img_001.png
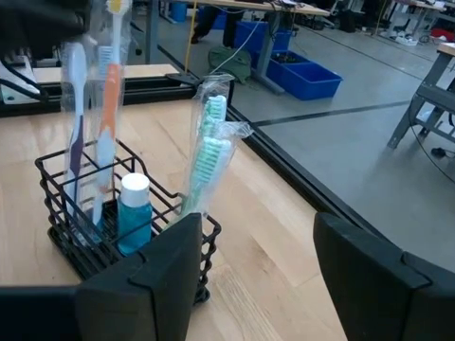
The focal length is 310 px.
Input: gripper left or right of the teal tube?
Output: right
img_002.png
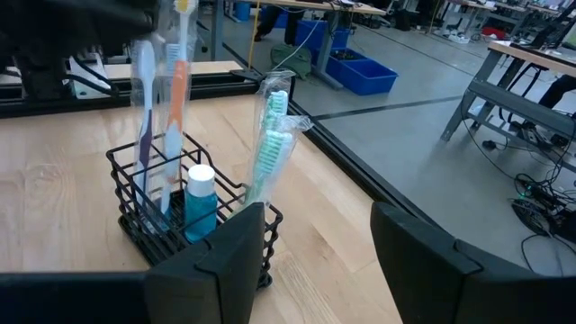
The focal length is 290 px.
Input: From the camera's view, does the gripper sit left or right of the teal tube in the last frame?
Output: right
